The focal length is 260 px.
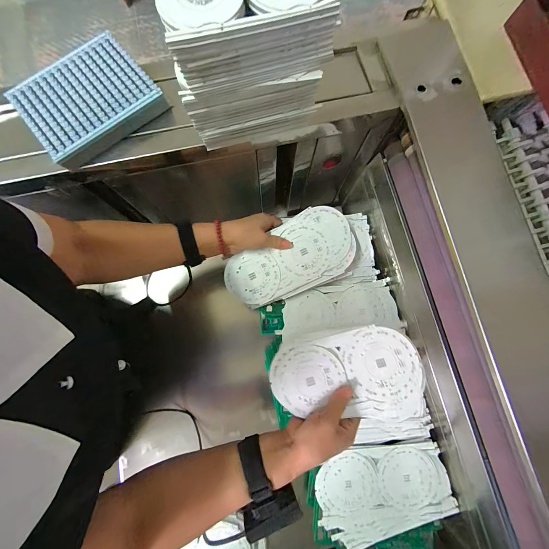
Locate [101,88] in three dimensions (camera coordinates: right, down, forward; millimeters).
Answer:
(-215, -232, 320)

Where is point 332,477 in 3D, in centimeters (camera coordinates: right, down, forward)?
(9.7, 33.9, 42.9)

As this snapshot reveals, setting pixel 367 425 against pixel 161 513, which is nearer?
pixel 161 513

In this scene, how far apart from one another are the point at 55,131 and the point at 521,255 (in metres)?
0.666

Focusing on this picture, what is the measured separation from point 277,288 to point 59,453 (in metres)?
0.325

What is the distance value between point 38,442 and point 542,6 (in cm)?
72.4

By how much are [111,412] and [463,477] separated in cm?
62.8

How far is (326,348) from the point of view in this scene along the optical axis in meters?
0.367

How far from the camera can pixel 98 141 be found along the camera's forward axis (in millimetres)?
315

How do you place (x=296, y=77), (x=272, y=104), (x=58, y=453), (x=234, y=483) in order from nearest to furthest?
(x=58, y=453) → (x=296, y=77) → (x=272, y=104) → (x=234, y=483)

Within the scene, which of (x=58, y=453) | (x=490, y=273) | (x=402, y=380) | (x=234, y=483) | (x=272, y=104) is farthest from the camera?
(x=490, y=273)

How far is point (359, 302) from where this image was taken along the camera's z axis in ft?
1.593

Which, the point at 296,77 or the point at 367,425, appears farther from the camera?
the point at 367,425

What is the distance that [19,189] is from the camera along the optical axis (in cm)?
33.9

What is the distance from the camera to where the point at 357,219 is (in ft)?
1.708

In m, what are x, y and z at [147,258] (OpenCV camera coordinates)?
(-0.182, -0.023, 0.367)

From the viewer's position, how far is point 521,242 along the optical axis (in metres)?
0.395

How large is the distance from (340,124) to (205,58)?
8.39 inches

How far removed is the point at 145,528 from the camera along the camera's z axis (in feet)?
0.872

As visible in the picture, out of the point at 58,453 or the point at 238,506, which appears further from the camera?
the point at 238,506

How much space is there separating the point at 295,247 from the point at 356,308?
16.5 centimetres

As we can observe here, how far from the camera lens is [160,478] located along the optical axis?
0.997ft

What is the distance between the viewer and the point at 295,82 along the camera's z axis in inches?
9.76
